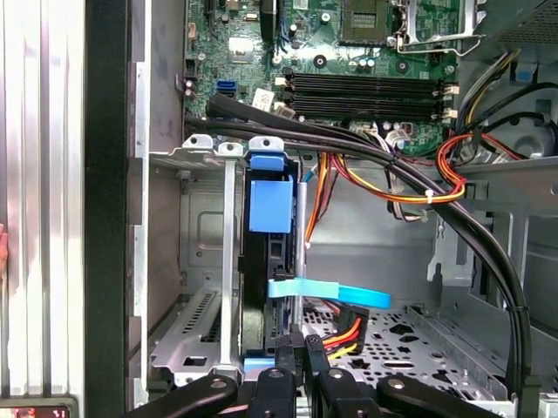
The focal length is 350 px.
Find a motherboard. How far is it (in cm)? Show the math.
Pixel: (320, 61)
Opposite edges: (184, 38), (442, 85)
Span in the image = sqrt((442 - 184)^2 + (85 - 38)^2) = 262 px
Real span: about 23.1 cm
Depth = focal length * real span / span in the image = 350 * 23.1 / 262 = 30.9 cm
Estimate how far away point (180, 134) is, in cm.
30.6
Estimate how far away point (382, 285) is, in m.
0.339
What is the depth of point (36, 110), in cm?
32.2
